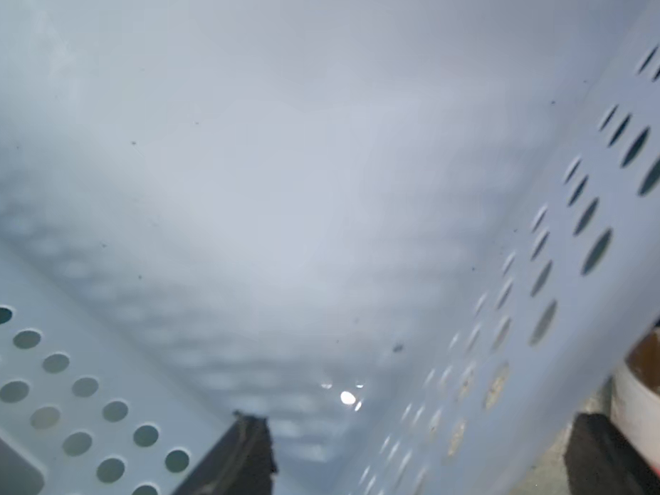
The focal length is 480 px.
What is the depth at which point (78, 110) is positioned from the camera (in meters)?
0.188

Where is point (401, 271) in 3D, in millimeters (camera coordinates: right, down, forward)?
(24, 7, 156)

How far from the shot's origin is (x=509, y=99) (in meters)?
0.125

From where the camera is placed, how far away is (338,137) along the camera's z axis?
0.149 metres

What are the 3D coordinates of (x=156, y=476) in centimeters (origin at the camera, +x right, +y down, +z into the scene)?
(-5.7, 7.2, 18.8)

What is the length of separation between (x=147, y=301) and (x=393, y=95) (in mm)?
128

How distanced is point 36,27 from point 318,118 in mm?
114

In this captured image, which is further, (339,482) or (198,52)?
(339,482)

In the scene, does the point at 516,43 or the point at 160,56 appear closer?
the point at 516,43

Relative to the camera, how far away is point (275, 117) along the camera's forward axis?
15.6cm

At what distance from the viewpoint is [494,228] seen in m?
0.139

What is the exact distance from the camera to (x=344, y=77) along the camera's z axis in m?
0.142

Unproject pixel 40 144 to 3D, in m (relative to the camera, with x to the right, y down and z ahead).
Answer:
(-0.110, -0.039, 0.202)

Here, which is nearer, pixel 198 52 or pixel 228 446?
pixel 228 446

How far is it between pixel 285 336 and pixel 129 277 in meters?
0.069

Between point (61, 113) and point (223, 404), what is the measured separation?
12.1cm

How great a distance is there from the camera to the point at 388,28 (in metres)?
0.132

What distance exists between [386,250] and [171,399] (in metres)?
0.108

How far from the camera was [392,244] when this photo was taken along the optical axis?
15.4 cm

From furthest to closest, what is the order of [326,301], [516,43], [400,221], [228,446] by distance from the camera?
1. [326,301]
2. [400,221]
3. [516,43]
4. [228,446]

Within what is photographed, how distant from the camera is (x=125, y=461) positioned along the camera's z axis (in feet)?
0.622

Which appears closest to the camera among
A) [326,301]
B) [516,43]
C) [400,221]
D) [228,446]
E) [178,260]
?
[228,446]

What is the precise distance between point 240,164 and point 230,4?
1.90 inches
